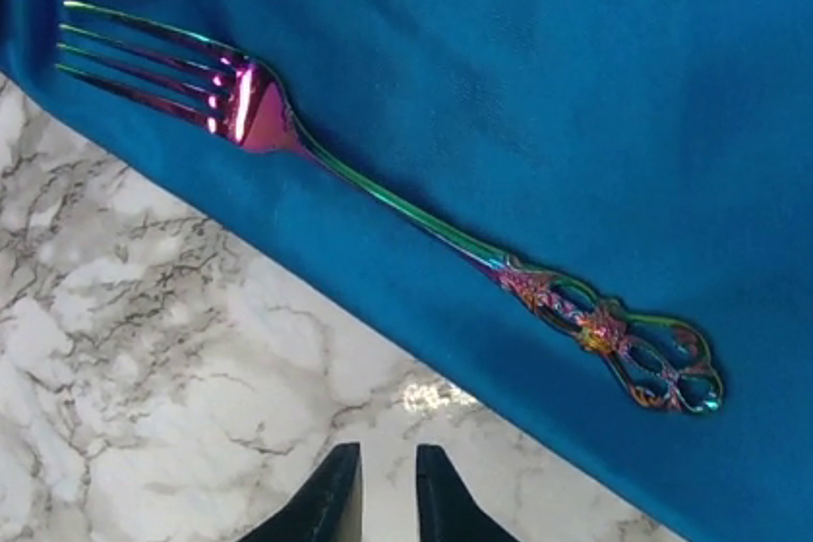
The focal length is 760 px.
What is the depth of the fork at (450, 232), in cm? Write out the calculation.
True size ≈ 21.7 cm
Opposite edges: (65, 10), (723, 390)
Size in the image = √((723 - 65)² + (390 - 10)²) = 760 px
Depth = focal length · true size / size in the image = 760 · 21.7 / 760 = 21.7 cm
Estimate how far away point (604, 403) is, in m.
0.201
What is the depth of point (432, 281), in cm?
21.1
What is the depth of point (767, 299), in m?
0.176
